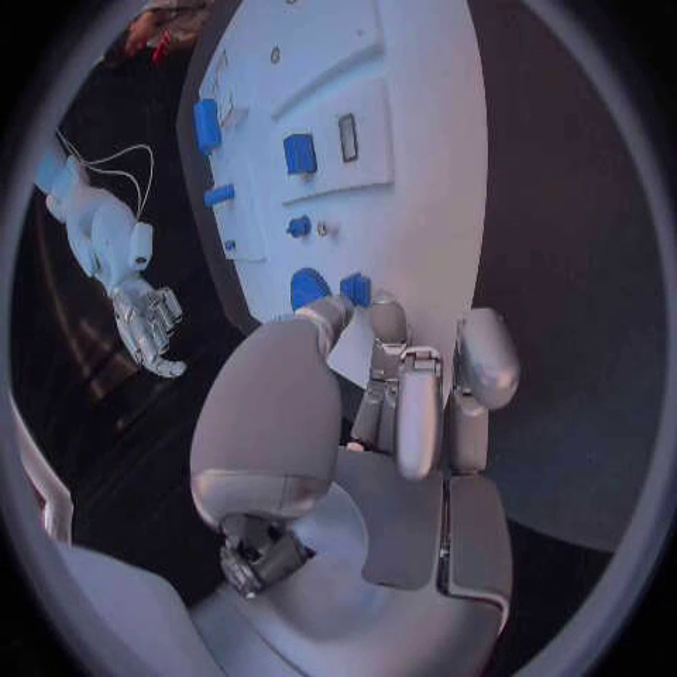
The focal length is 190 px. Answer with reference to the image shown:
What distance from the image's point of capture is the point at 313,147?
0.108 m

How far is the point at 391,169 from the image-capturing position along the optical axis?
91 mm

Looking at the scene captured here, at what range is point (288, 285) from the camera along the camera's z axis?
0.224 meters

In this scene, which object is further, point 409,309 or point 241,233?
point 241,233

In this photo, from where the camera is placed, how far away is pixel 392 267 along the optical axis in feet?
0.411

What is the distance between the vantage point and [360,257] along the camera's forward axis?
0.139 meters

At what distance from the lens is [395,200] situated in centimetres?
10.3

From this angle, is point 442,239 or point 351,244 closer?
point 442,239

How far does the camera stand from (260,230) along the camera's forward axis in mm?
209

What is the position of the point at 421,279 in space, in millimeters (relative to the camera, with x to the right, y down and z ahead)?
(54, -31, 116)

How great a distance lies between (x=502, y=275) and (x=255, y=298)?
33.5cm

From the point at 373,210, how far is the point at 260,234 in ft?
0.523

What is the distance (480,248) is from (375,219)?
6.8cm

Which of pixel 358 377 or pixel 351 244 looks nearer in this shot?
pixel 351 244

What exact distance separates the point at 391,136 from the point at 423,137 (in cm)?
1.9

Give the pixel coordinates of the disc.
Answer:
(308,287)

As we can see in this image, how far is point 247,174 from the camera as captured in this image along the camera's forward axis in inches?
6.86

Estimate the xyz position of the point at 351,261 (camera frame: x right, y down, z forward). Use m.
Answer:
(0.010, -0.049, 0.145)
